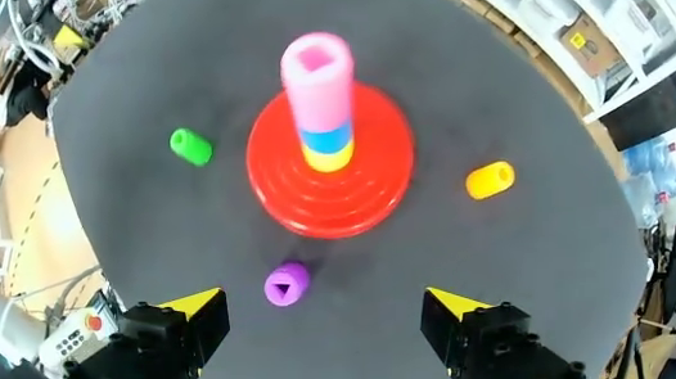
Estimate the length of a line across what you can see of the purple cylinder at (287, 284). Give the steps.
Real size ≈ 3.1 cm
Endpoints: (273, 271), (300, 297)
Size in pixels = √((300 − 273)² + (297 − 271)²) = 37 px
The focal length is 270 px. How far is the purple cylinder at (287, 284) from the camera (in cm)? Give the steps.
Distance from the camera = focal length × real size / size in pixels = 270 × 3.1 / 37 = 22.6 cm
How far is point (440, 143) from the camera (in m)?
0.285
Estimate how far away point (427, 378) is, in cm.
24.5
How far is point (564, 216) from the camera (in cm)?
26.6
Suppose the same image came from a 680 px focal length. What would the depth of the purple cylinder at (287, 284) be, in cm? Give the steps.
Distance from the camera = focal length × real size / size in pixels = 680 × 3.1 / 37 = 57.0 cm
